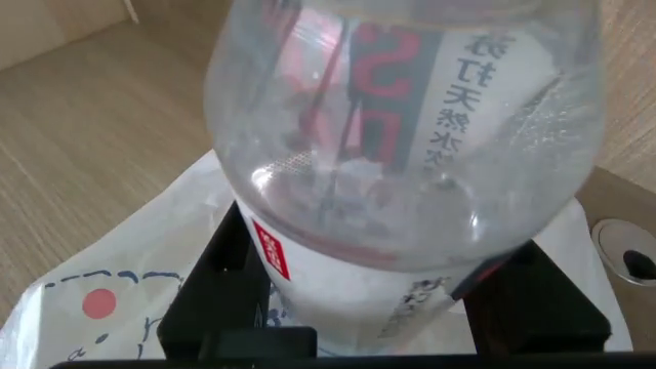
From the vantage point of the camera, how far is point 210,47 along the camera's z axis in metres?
0.346
